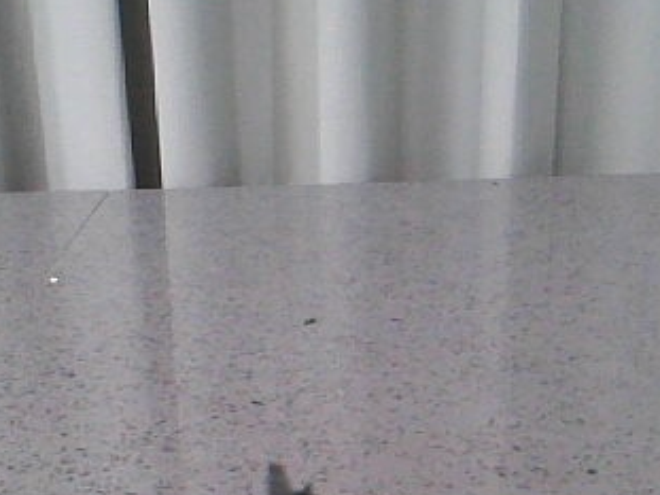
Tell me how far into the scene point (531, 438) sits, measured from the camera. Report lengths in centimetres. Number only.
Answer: 37.2
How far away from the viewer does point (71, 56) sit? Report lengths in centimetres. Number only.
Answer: 72.3
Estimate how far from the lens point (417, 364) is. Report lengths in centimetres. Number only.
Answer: 43.8
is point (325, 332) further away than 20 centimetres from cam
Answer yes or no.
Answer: Yes
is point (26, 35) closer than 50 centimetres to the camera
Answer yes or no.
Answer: No
